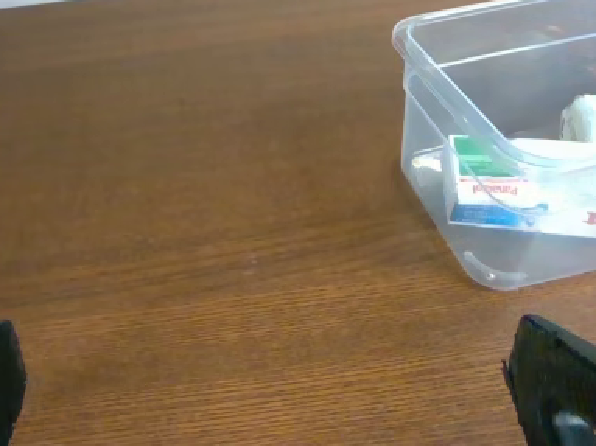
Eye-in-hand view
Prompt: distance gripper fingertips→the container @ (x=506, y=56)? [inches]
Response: 10.9in

